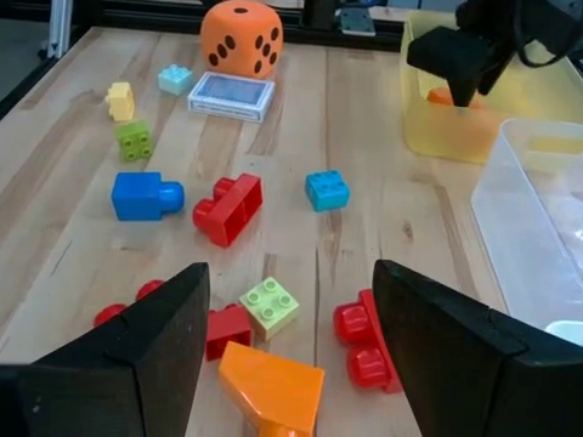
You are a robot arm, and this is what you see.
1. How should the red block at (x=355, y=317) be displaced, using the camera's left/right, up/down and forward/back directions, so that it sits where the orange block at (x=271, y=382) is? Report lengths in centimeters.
left: 5.9, down: 2.9, back: 3.9
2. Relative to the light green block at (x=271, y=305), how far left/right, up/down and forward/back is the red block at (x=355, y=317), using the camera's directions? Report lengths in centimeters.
right: 5.8, down: 0.6, back: 1.1
